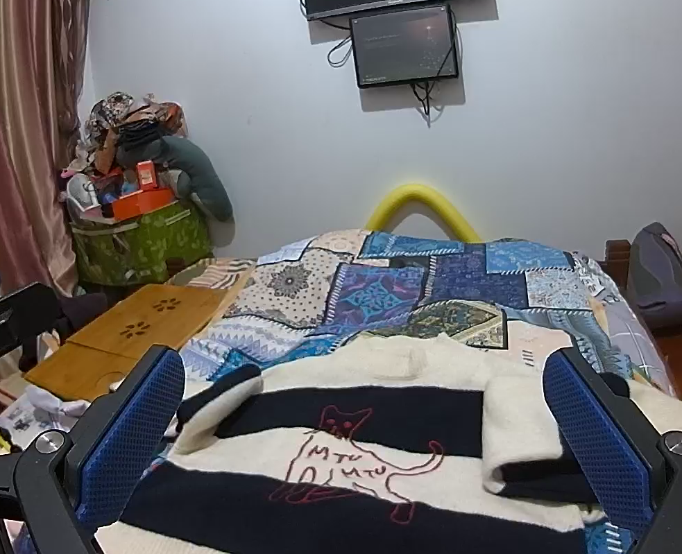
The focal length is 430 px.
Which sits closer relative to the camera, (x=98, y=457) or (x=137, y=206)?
(x=98, y=457)

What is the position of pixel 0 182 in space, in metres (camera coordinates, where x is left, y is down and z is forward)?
(1.460, -0.351, 1.367)

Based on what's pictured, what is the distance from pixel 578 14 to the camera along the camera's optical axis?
120.3cm

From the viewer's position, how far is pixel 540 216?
158.1 centimetres

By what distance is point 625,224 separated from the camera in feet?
4.853

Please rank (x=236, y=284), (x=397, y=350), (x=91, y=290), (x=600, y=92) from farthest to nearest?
(x=91, y=290)
(x=600, y=92)
(x=236, y=284)
(x=397, y=350)

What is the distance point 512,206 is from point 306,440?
1.448 metres

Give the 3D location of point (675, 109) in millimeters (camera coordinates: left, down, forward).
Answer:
(-1330, -629, 1221)

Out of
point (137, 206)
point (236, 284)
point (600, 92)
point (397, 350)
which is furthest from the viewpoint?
point (137, 206)

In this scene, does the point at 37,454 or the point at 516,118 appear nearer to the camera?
the point at 37,454

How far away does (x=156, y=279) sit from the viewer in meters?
1.676

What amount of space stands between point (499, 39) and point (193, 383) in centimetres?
150.8

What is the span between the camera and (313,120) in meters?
1.694

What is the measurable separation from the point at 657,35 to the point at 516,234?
103.8 centimetres

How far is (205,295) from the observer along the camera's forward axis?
42.64 inches

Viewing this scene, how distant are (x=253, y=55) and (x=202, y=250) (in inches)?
36.67

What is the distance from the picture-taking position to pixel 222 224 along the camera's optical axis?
2.020m

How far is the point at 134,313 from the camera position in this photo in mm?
1021

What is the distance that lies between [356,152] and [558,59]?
2.949 ft

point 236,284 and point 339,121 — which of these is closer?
point 236,284

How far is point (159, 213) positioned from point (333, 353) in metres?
1.384

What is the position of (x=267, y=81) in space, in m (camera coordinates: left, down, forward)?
(0.323, -0.827, 1.678)

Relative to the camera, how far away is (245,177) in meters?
1.888
